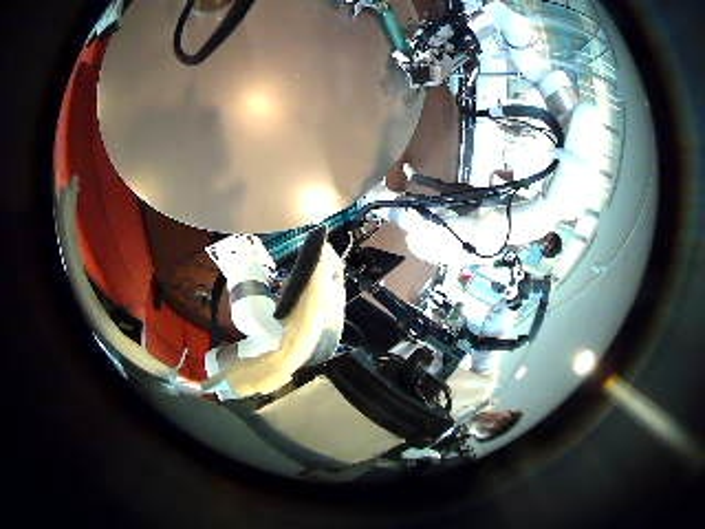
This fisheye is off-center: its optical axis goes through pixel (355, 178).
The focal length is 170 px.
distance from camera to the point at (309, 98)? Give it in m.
0.31

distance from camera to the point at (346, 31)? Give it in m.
0.30

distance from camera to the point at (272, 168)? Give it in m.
0.30

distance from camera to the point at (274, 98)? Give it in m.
0.27

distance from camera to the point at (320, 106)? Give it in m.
0.32

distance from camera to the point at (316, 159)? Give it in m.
0.35

